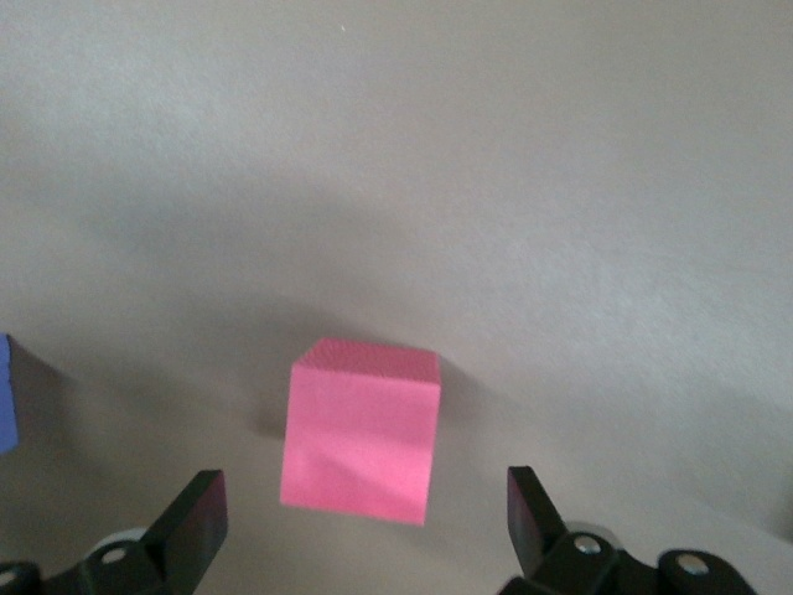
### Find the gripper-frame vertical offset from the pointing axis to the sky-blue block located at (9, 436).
Move 2.3cm down.

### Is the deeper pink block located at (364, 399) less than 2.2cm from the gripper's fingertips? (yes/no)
No

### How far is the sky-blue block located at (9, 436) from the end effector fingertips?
21.5cm in a straight line.

